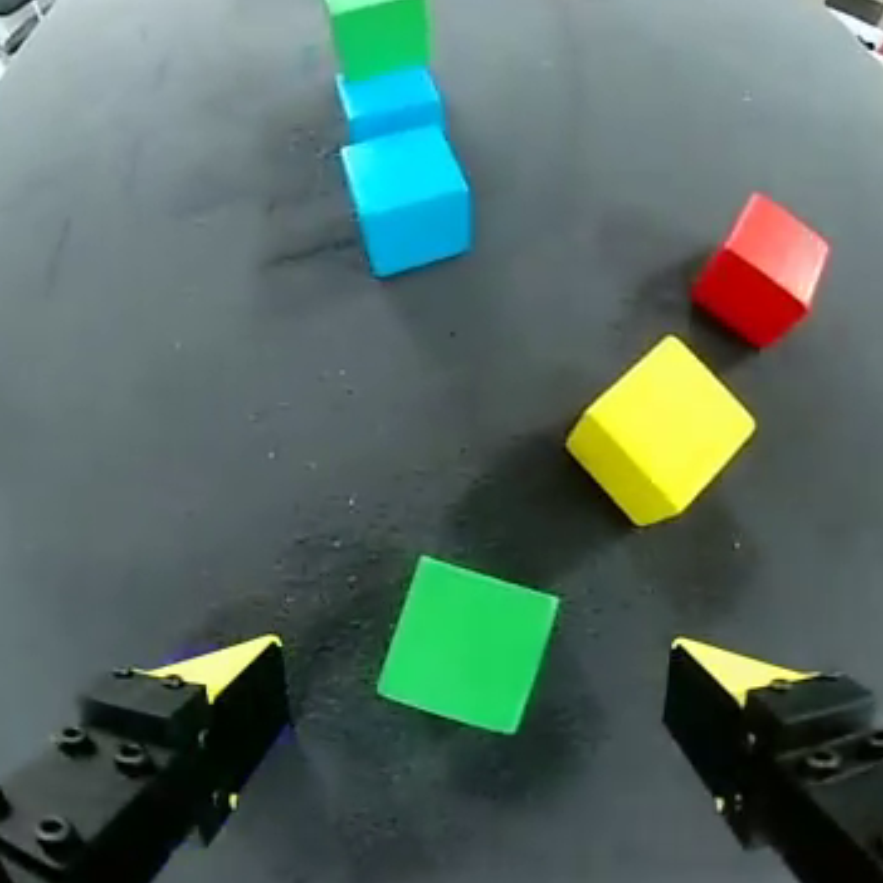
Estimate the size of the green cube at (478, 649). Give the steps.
Physical size ≈ 2.9 cm
Opposite edges: (399, 625), (536, 668)
Apparent size = √((536 - 399)² + (668 - 625)²) = 144 px
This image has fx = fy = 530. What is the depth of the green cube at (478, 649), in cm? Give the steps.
Distance = focal length · physical size / apparent size = 530 · 2.9 / 144 = 10.7 cm
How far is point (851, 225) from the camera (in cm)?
16.9
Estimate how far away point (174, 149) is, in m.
0.175
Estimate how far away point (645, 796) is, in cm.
11.9
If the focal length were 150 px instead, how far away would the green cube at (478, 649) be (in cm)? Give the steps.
Distance = focal length · physical size / apparent size = 150 · 2.9 / 144 = 3.0 cm
